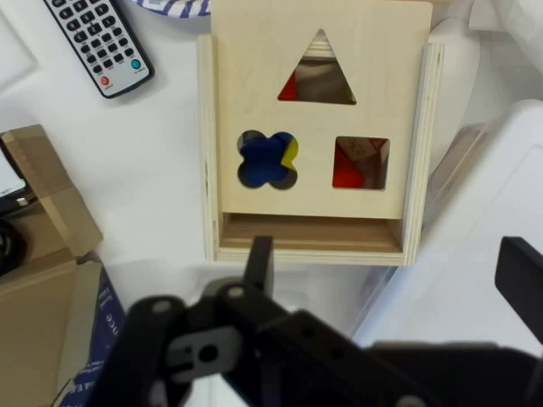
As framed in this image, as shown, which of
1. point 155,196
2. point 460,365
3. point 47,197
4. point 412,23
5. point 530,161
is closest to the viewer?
point 460,365

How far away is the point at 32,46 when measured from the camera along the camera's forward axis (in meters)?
0.375

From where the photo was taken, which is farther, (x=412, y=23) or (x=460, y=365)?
(x=412, y=23)

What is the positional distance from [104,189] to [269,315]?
0.348 meters

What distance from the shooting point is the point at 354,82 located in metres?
0.245

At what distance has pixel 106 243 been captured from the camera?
0.428 m

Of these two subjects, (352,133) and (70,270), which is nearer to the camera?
(352,133)

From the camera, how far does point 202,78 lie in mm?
237

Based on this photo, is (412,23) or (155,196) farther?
(155,196)

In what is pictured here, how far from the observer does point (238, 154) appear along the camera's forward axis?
0.261 m

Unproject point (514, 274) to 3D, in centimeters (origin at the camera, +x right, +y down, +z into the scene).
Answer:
(8.7, 2.5, 14.1)

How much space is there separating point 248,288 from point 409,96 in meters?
0.180

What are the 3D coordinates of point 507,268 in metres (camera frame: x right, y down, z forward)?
(0.087, 0.024, 0.146)

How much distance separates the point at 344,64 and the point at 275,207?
9.8 cm

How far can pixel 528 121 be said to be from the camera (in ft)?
0.833

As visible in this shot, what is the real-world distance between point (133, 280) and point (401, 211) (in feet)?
0.958

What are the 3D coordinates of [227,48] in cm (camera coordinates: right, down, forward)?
(-2.5, -8.9, 24.2)

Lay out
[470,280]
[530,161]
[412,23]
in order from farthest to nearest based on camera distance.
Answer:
[470,280], [530,161], [412,23]

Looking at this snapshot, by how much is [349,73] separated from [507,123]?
0.110m

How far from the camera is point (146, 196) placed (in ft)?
1.346

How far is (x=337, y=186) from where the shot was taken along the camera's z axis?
0.901 ft

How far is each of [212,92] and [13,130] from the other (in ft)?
0.704

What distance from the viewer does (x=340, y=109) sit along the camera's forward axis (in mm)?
251
